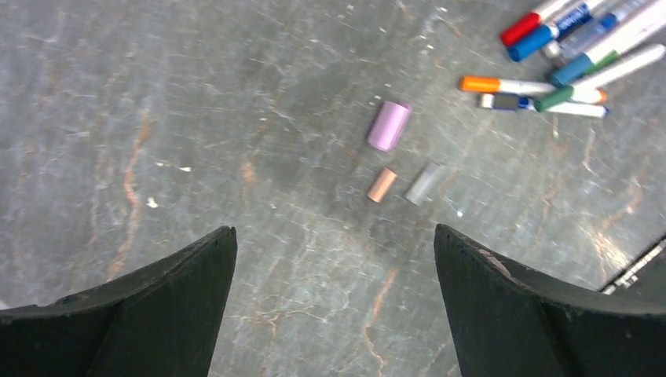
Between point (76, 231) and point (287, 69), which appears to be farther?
point (76, 231)

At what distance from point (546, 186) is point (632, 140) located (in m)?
0.09

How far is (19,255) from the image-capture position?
1.069 feet

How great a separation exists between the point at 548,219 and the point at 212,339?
1.035 feet

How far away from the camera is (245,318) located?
34.0 centimetres

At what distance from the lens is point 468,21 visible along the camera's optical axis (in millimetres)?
285

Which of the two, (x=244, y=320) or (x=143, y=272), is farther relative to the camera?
(x=244, y=320)

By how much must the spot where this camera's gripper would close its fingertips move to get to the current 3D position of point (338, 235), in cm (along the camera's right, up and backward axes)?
(0.3, -2.5, -17.3)

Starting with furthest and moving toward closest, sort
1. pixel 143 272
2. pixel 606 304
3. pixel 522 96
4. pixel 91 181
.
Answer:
pixel 91 181, pixel 522 96, pixel 143 272, pixel 606 304

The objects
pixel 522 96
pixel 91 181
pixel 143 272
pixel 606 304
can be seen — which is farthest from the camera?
pixel 91 181

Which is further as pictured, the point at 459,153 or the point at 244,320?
the point at 244,320

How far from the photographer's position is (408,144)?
305 mm

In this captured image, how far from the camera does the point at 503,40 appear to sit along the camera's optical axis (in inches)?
11.16

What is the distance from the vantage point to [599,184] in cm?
31.3

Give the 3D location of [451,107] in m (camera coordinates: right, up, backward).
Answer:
(0.100, 0.073, -0.299)

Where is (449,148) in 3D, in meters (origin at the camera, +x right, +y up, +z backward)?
(0.100, 0.037, -0.306)

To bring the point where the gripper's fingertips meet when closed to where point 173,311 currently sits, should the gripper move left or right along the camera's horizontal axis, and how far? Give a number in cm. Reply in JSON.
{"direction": "left", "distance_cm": 4.2}

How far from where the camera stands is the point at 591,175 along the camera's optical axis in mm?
311

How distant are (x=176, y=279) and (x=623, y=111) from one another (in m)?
0.38

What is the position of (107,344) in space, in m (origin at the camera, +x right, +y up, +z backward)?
(-0.045, -0.030, -0.065)

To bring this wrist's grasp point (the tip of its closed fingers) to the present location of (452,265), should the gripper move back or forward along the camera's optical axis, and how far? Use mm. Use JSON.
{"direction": "back", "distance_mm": 27}

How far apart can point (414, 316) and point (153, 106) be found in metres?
0.32

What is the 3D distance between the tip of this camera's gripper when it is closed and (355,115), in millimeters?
173

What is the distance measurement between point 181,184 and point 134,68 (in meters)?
0.11

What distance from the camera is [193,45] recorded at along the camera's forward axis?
0.29 metres

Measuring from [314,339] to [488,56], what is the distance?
12.30 inches

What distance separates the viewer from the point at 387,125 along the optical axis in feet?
0.93
